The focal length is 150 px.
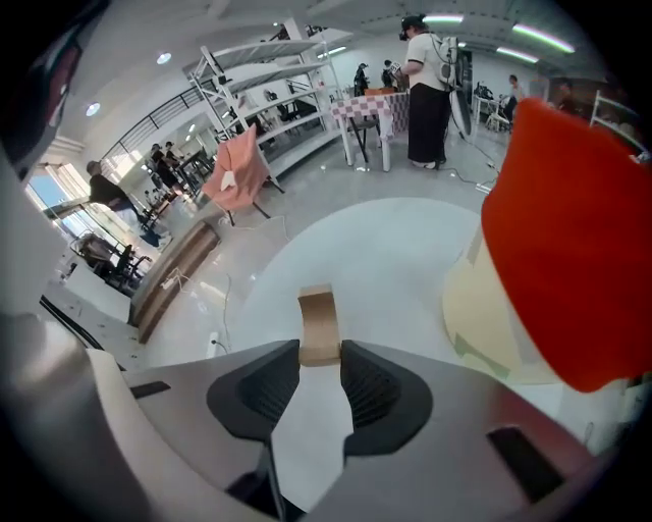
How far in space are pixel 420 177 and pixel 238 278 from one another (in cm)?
192.1

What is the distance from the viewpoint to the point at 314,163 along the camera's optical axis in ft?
6.508

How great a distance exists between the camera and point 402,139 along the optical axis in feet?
5.880

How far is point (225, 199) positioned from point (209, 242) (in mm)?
545

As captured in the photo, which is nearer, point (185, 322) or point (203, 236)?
point (185, 322)

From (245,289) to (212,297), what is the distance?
1.293 ft

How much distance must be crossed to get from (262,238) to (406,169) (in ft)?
5.380

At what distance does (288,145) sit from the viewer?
7.622ft

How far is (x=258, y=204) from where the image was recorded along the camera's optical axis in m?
1.792

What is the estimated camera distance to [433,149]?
1.118m

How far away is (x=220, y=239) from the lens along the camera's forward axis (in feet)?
5.379

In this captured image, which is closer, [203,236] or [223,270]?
[223,270]

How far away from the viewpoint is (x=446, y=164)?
1.244 m

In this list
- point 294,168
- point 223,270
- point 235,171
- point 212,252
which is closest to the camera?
point 235,171

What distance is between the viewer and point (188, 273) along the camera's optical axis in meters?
1.429

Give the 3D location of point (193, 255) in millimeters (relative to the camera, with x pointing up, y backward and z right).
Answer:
(112, -1488, -1516)

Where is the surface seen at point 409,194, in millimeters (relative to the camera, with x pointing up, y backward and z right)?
(609, -1157, 744)
